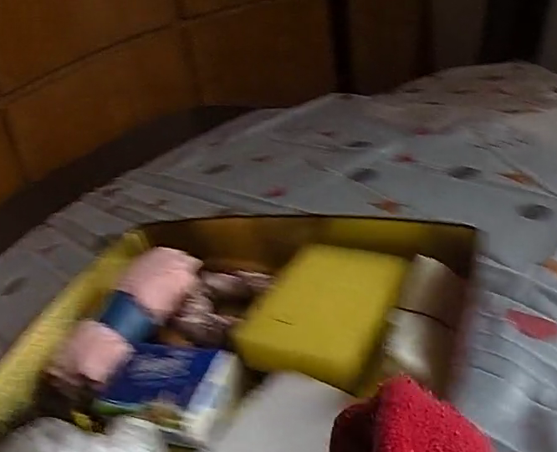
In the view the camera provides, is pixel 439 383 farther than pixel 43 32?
No

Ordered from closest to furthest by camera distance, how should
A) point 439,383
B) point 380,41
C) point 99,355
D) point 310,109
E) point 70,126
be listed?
point 439,383
point 99,355
point 310,109
point 70,126
point 380,41

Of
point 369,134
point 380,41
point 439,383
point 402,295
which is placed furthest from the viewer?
point 380,41

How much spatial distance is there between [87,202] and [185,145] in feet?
0.568

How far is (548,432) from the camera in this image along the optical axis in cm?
21.5

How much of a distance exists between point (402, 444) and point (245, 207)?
0.435m

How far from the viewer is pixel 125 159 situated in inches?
31.42

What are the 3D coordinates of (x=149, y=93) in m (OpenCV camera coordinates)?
(-0.270, -0.278, 1.013)

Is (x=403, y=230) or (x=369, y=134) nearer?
(x=403, y=230)

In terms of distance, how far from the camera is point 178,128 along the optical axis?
0.881 meters

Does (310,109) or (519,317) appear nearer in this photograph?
(519,317)

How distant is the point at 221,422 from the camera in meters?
0.258

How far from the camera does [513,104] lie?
639 mm

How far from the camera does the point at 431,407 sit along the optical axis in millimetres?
89

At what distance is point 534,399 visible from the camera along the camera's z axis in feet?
0.774

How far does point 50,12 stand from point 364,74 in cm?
81.3

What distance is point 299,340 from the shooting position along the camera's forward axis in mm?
264

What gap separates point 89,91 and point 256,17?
0.400m

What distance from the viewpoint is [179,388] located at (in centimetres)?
25.9

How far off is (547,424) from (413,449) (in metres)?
0.186

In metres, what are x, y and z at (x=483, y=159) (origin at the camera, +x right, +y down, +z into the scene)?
(0.204, -0.076, 0.502)

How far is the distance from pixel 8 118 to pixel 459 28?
3.851 feet

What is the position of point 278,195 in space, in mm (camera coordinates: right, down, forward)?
(0, -30, 515)
